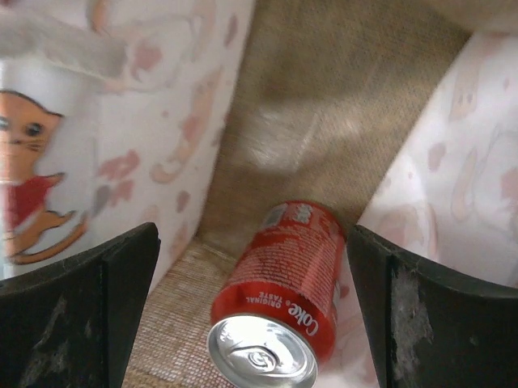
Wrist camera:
Input: gap between jaw tips and the red can?
Output: approximately 3 centimetres
